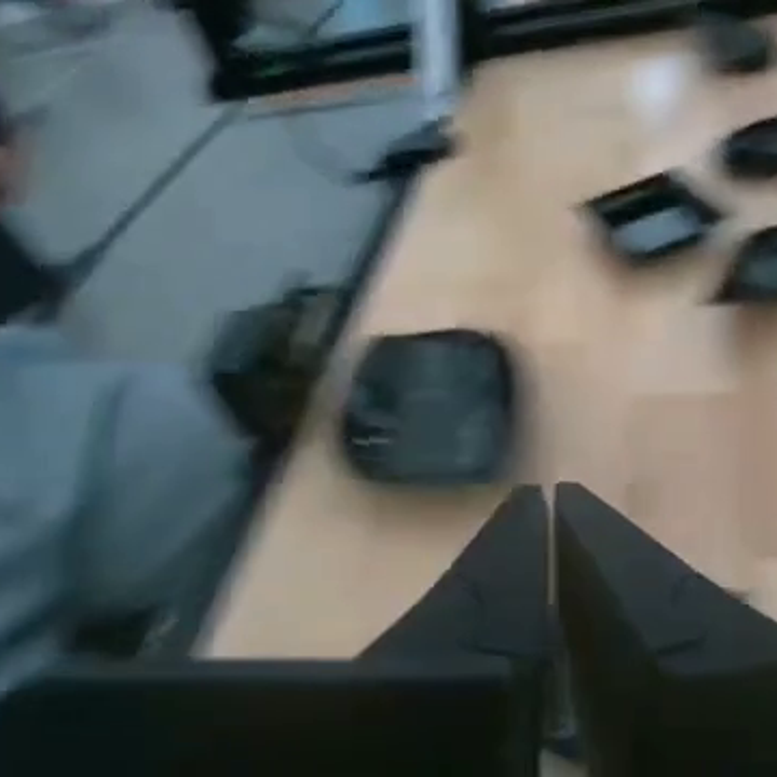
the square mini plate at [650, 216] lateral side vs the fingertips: right
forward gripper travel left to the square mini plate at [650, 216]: 29.5 cm
